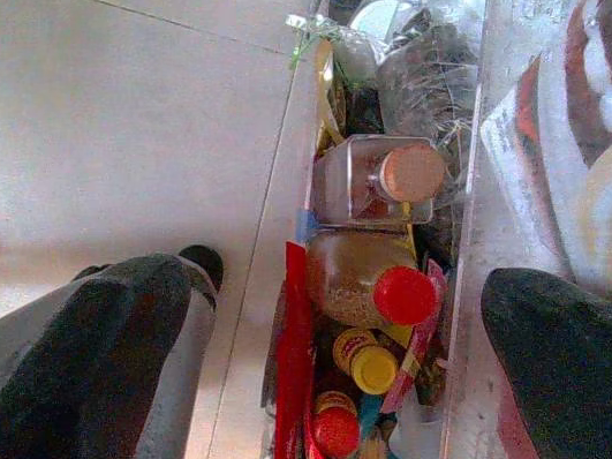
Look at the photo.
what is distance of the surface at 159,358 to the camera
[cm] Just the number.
8.7
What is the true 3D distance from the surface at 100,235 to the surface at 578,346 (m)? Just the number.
0.615
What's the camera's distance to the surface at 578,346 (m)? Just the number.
0.072
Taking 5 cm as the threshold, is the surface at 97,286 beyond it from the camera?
yes
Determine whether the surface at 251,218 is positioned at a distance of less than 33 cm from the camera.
no
